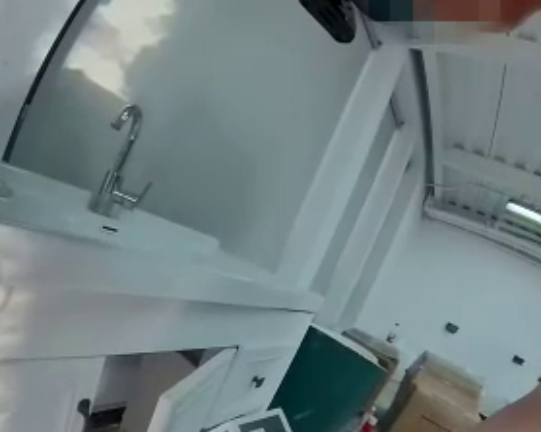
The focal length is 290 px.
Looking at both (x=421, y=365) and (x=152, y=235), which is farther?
(x=421, y=365)

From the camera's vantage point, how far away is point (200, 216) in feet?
3.953

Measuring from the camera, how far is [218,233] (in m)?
1.312

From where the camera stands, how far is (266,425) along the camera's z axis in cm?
21.5

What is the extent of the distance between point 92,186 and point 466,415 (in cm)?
222.3

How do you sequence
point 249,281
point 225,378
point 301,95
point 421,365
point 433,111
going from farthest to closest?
point 433,111, point 421,365, point 301,95, point 225,378, point 249,281

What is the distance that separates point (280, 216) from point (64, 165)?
3.894 feet

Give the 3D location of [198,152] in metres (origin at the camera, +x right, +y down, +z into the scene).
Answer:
(-0.268, -0.251, 1.129)

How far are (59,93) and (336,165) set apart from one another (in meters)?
1.619

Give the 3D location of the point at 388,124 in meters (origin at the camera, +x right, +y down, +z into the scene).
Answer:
(1.169, -0.942, 2.942)

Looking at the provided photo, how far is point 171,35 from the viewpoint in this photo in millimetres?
916

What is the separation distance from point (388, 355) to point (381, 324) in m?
2.446

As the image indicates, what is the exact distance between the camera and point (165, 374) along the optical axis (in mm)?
572

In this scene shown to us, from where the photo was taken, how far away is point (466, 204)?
4502 mm

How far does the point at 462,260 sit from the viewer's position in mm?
4260

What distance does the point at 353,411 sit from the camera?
38.38 inches

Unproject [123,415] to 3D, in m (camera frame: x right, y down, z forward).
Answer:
(-0.448, 0.583, 0.672)

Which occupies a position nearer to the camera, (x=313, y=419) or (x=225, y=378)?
(x=225, y=378)

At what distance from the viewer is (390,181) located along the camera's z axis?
9.781ft

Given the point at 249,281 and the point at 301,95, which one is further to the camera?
the point at 301,95

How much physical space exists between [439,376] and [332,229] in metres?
1.365

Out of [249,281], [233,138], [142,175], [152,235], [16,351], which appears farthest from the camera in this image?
[233,138]

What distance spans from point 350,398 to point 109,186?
1067mm
